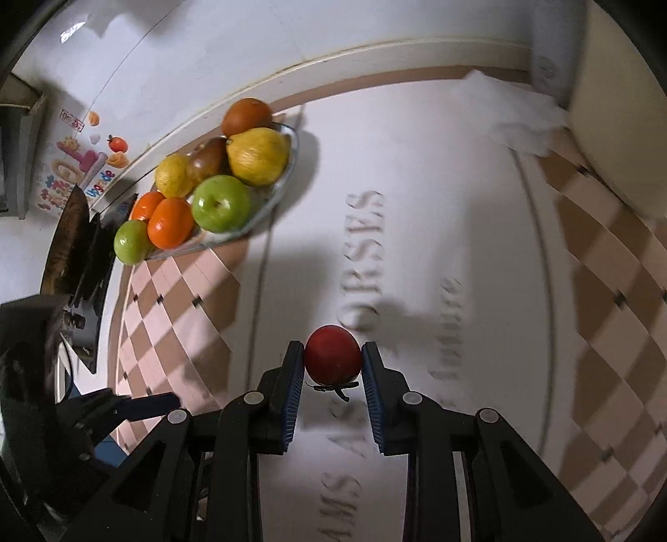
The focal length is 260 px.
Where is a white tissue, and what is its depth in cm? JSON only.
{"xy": [520, 119], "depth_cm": 15.3}
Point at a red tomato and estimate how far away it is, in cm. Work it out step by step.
Pixel: (332, 356)
Endpoints: (333, 325), (333, 385)
Span in pixels = 385 - 325 = 60 px
Real span ≈ 2.7 cm
Distance = focal length · real span / span in pixels = 260 · 2.7 / 60 = 11.7 cm
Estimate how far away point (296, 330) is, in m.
0.186
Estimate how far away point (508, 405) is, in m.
0.117
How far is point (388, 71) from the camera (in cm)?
24.2
